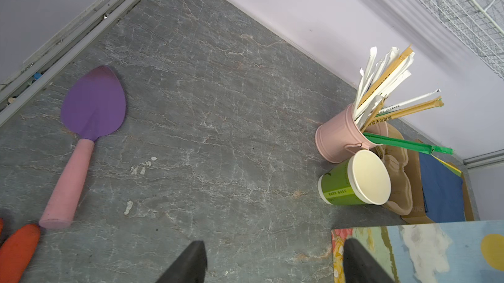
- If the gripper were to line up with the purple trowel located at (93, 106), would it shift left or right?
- Left
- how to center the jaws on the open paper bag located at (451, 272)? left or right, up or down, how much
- 203 mm right / 144 mm down
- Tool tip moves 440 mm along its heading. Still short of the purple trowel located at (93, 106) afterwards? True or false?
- False
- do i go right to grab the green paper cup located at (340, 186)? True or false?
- True
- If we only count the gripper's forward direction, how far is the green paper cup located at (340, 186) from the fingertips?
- 228 mm
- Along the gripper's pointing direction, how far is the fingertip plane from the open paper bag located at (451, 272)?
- 79 mm
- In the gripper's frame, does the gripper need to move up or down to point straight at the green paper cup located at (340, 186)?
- Down
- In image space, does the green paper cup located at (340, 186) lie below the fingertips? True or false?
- False
